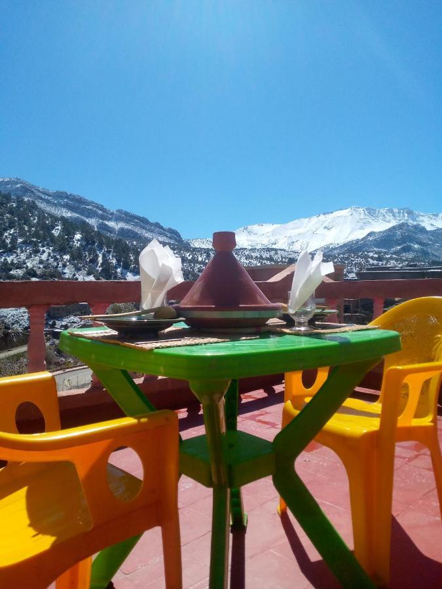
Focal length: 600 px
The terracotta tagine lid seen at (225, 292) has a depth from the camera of 1.589 m.
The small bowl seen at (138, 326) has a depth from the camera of 1.476 m.
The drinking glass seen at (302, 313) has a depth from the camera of 1.619 m.
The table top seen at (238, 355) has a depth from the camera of 1.181 m.
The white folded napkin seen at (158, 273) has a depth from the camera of 1.683 m.
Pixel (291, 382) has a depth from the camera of 1.949 m.
